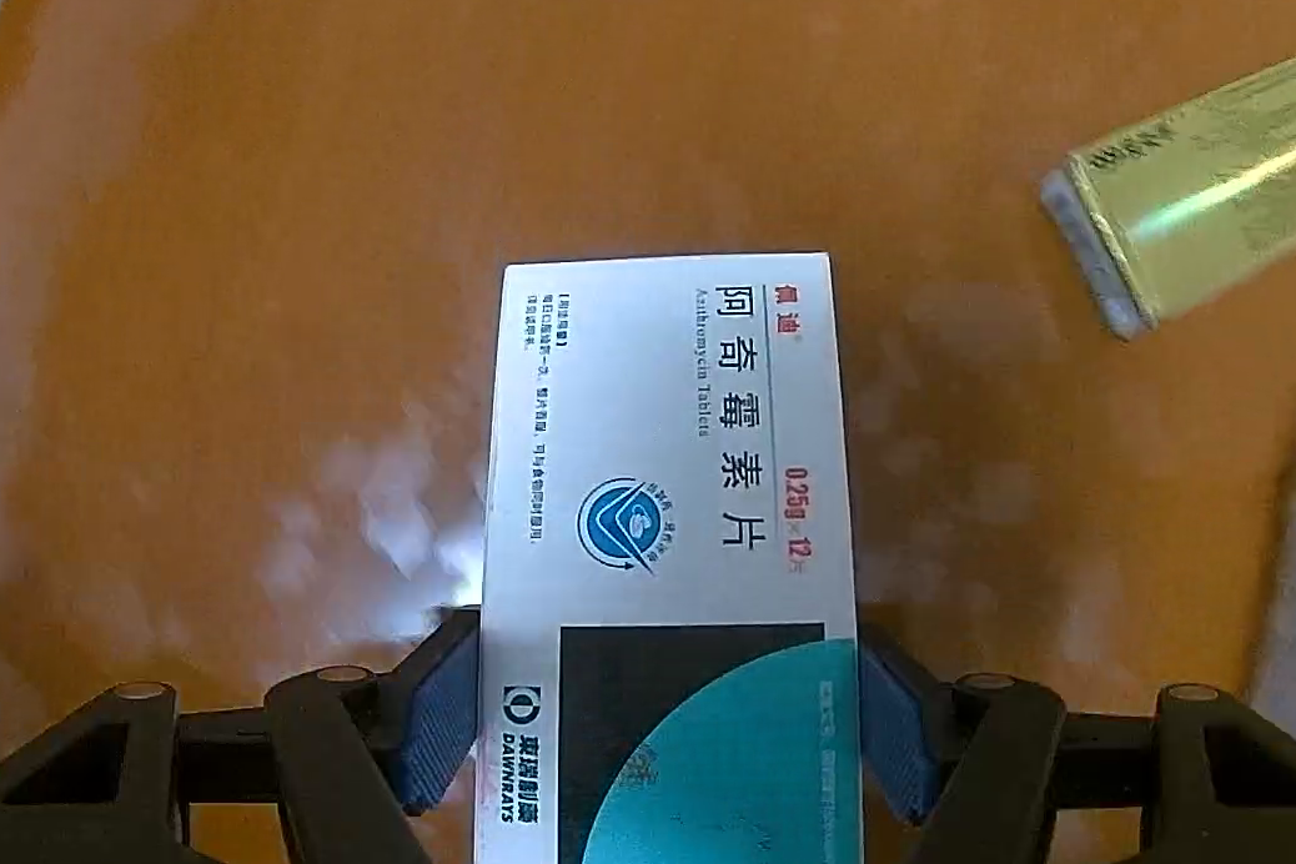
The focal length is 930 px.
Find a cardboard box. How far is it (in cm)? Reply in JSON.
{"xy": [669, 693], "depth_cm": 11.7}
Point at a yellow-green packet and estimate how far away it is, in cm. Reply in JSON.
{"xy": [1196, 196], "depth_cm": 15.2}
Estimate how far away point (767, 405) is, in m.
0.128
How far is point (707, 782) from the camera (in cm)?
11.3
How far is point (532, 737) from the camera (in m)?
0.116
